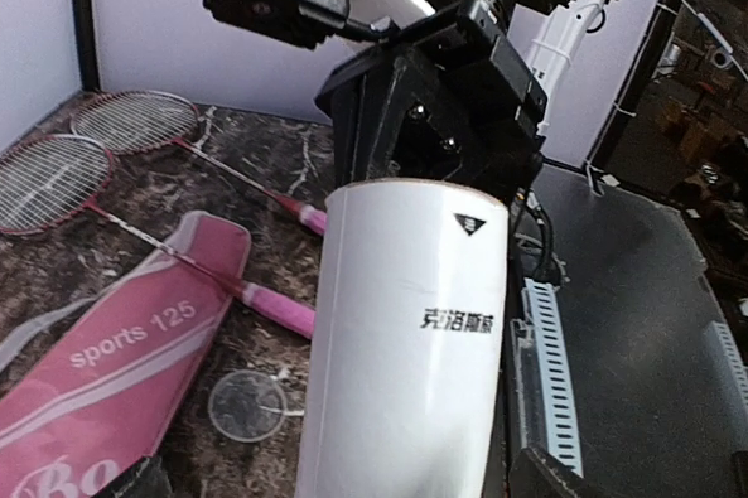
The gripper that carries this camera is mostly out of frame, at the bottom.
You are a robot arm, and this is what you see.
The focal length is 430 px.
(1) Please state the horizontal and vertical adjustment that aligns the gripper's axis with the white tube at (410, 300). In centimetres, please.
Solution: Approximately 1.8 cm right and 2.7 cm up.
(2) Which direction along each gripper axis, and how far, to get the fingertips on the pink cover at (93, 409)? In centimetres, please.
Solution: You'd move 20.2 cm left, 15.6 cm down and 16.4 cm forward.
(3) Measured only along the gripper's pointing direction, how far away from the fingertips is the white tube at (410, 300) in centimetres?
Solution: About 3.9 cm.
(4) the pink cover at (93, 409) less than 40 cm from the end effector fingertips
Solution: yes
